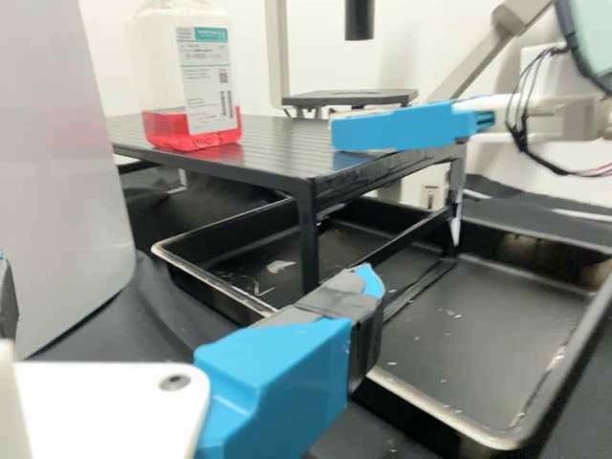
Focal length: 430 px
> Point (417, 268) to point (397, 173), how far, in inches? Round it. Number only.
6
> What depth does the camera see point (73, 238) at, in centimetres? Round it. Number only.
38
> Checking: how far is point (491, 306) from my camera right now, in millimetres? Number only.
391
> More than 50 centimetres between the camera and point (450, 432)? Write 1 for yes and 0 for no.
0
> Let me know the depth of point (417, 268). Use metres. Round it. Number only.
0.46
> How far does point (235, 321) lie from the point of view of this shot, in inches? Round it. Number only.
15
